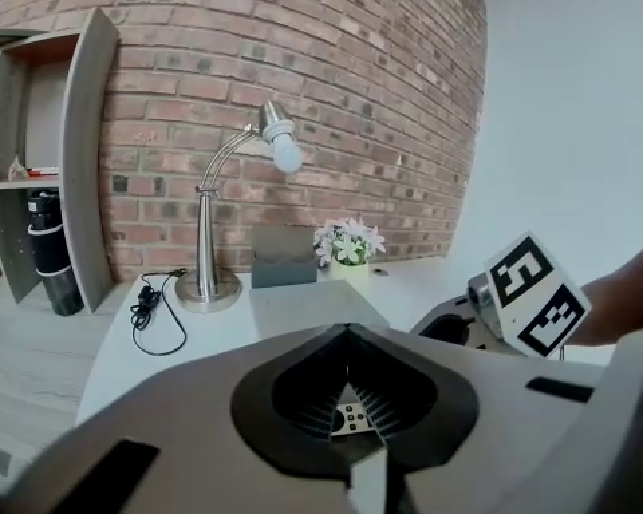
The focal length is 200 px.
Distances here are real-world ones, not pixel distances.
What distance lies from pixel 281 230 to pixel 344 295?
0.221 m

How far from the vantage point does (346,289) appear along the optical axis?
1.608ft

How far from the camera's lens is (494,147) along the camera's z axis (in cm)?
68.6

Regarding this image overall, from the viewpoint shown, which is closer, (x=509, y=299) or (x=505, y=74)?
(x=509, y=299)

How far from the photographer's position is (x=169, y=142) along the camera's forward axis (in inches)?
14.35

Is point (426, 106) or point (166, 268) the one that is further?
point (426, 106)

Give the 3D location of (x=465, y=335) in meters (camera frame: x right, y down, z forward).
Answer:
(0.141, 0.083, 0.170)

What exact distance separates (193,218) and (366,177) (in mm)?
512

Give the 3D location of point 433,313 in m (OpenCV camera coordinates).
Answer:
(0.133, 0.072, 0.222)

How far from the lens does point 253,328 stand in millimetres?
399

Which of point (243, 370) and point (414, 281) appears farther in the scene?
point (414, 281)

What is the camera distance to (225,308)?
1.420 ft

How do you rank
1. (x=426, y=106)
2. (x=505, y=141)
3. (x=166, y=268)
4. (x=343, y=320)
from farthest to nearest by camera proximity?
(x=505, y=141) → (x=426, y=106) → (x=166, y=268) → (x=343, y=320)

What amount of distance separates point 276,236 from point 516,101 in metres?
1.227

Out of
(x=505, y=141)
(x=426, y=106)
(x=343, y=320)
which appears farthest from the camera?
(x=505, y=141)

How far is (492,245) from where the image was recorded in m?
0.785

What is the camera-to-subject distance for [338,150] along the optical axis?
20.84 inches

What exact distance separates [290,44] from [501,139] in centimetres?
100.7

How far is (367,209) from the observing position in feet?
2.161

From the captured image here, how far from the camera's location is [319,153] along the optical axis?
1.683ft

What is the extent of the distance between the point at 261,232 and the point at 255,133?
0.791 feet

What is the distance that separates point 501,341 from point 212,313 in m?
0.476

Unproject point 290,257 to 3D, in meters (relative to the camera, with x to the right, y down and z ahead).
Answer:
(-0.082, 0.002, 0.528)
